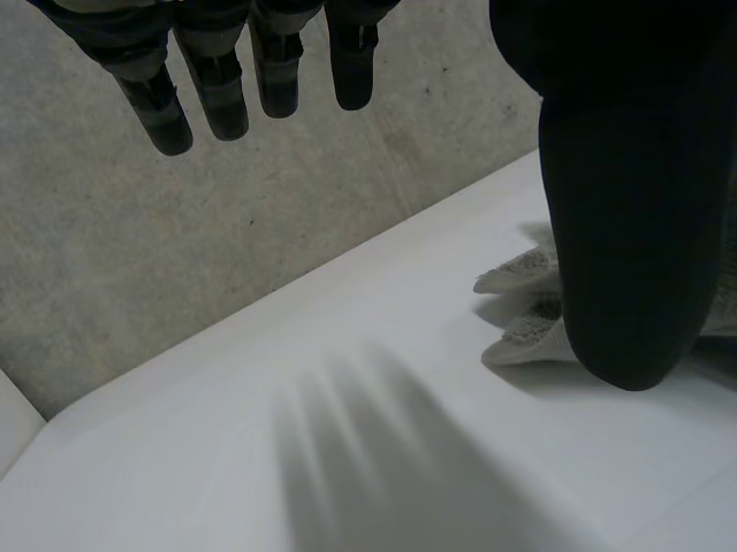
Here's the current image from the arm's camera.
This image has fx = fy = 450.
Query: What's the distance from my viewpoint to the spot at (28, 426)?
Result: roughly 54.4 cm
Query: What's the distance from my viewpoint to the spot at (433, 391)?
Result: roughly 26.1 cm
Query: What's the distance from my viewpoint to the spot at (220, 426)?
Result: roughly 34.1 cm
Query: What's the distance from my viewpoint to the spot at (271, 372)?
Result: roughly 38.6 cm
